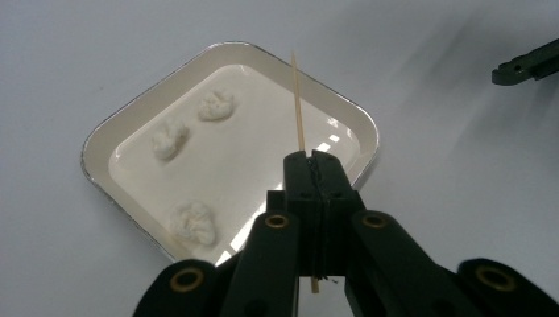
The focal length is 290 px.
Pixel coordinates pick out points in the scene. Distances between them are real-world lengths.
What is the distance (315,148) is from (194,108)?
3.70 inches

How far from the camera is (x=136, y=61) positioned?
0.237 meters

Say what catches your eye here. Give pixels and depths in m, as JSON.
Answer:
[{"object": "thin wooden skewer", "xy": [298, 105], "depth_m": 0.213}, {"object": "white square tray", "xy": [104, 132], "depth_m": 0.183}]

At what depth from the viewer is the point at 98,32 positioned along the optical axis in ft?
0.828

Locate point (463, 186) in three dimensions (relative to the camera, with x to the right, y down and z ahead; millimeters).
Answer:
(126, 20, 193)

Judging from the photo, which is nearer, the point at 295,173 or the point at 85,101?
the point at 295,173

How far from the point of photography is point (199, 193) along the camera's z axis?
179mm

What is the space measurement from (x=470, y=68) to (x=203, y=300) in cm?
29.4

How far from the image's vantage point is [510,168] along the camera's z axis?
0.202 metres

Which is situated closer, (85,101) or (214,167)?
(214,167)

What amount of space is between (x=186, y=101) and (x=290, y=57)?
0.098 meters

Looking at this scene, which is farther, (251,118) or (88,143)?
(251,118)

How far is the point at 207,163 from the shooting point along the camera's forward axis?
0.190 meters

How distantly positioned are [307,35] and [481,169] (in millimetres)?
182

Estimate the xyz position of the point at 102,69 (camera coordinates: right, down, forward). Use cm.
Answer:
(-14.3, -7.2, 23.0)

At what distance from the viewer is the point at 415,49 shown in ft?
0.863

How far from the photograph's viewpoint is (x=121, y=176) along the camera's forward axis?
18.2 cm

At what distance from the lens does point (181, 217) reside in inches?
6.37
